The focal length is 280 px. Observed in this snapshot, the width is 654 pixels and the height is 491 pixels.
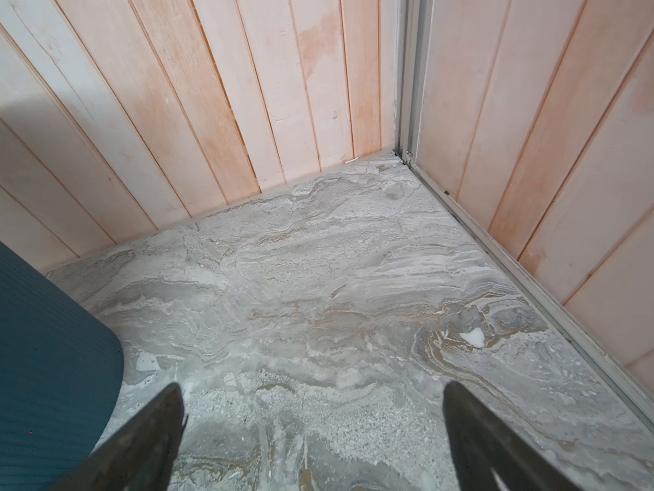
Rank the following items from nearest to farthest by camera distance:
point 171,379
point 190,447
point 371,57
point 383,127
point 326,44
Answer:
point 190,447 < point 171,379 < point 326,44 < point 371,57 < point 383,127

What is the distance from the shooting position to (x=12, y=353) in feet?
0.641

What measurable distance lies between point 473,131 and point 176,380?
46.8 centimetres

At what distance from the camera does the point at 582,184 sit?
277 millimetres

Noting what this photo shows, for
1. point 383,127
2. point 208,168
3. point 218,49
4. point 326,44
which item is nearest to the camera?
point 218,49

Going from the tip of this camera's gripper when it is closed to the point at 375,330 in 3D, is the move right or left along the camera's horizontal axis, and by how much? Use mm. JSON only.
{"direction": "right", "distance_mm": 57}

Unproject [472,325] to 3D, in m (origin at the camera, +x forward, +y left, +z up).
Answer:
(0.288, -0.146, -0.076)

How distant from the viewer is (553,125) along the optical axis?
11.15 inches

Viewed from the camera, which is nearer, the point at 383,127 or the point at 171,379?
the point at 171,379

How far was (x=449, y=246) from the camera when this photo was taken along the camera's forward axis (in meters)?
0.349

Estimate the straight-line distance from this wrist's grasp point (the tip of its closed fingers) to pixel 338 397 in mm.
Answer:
190

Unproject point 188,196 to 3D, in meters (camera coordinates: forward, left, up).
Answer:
(0.469, 0.245, 0.082)

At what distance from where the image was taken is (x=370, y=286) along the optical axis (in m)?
0.332

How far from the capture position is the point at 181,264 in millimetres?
397

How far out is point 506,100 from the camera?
32.1cm

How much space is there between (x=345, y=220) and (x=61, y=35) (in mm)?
402

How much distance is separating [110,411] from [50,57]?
0.391 metres

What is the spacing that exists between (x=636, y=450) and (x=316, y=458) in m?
0.238

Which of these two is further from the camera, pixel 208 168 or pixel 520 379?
pixel 208 168

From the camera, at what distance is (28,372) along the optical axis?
206 millimetres

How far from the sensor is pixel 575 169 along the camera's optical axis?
27.8 cm

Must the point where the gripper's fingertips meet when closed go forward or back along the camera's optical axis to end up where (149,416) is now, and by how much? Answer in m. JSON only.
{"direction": "back", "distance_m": 0.025}

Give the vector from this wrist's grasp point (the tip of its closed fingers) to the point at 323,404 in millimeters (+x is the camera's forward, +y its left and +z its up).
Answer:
(166, -2, -91)

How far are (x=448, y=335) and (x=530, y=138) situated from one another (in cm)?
21.9

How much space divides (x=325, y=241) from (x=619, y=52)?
1.013 ft

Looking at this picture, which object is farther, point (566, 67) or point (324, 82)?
point (324, 82)

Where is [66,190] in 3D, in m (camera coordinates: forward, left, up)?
(0.400, 0.402, 0.081)
